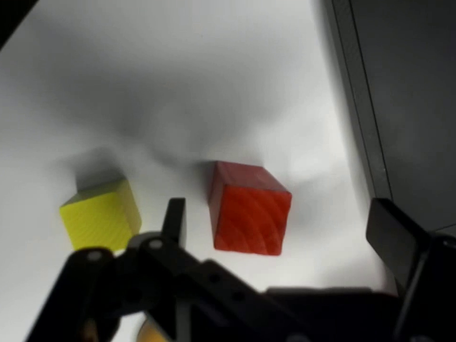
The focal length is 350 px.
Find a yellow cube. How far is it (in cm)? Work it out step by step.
Position in the image: (100, 215)
Endpoints: (67, 230), (137, 209)
Size in the image = √((137 - 67)² + (230 - 209)²) = 73 px
Real size ≈ 3.6 cm
Depth = focal length × real size / size in the image = 350 × 3.6 / 73 = 17.3 cm
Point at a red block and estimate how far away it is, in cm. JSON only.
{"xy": [251, 198], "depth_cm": 14.2}
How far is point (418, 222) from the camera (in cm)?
20.2
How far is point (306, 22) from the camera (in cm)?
18.2
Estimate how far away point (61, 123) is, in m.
0.19
